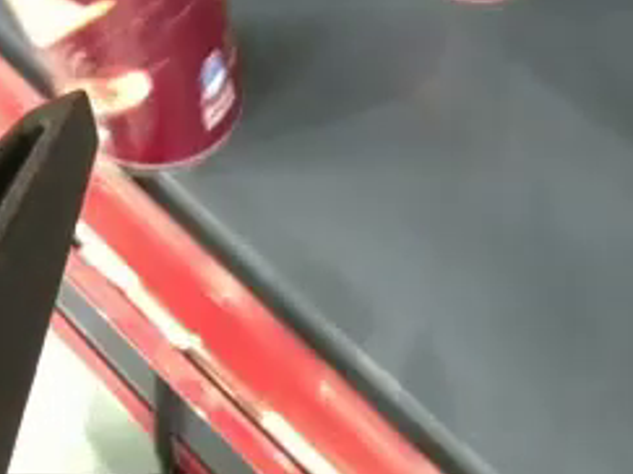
depth of the surface at (511, 472):
10.8 inches
farther of the surface at (134, 121) and the surface at (63, 131):
the surface at (134, 121)
the surface at (483, 58) depth:
13.5 inches
